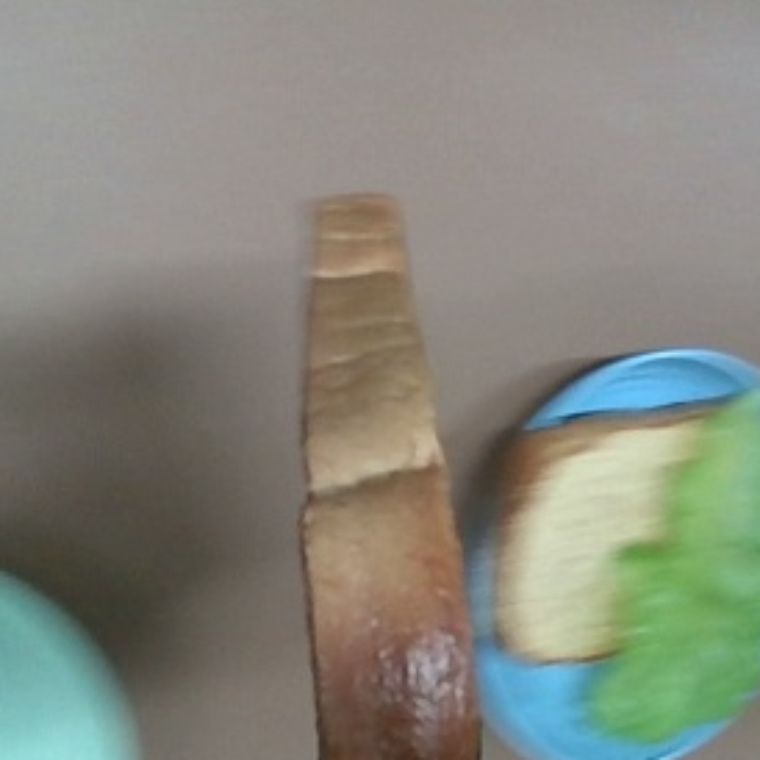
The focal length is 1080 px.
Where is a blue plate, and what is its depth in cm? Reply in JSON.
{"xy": [536, 703], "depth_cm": 48.6}
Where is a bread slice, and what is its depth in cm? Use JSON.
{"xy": [586, 481], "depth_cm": 44.3}
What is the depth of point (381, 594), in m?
0.131
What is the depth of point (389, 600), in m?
0.131
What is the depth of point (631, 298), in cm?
49.1
